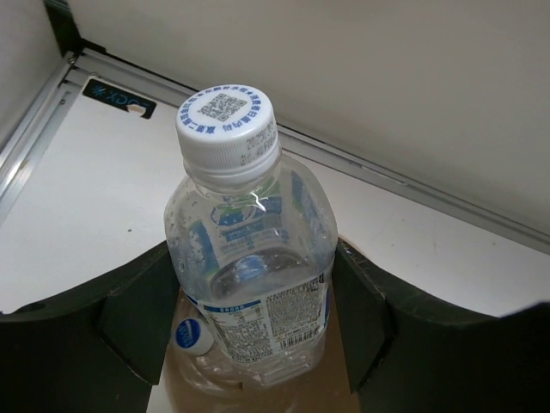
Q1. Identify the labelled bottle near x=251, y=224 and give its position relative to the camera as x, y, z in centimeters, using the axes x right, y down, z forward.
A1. [-0.6, 0.5, 12.0]

